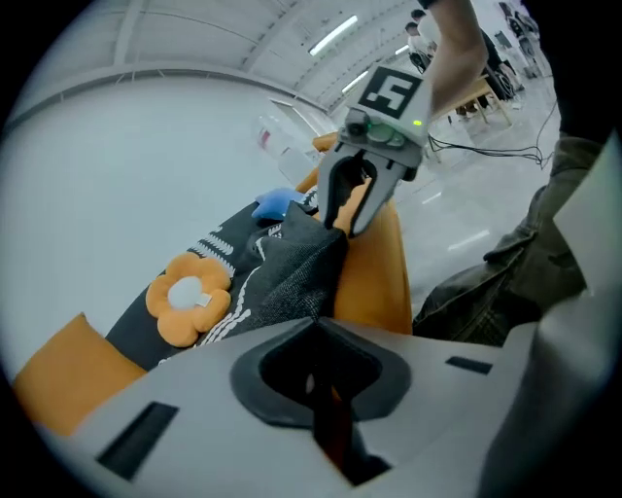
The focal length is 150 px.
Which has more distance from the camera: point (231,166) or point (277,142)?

point (277,142)

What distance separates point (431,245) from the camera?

509 mm

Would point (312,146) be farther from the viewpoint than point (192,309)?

yes

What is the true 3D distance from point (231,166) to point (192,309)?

956 mm

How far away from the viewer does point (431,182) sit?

833 mm

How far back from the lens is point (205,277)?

434 mm

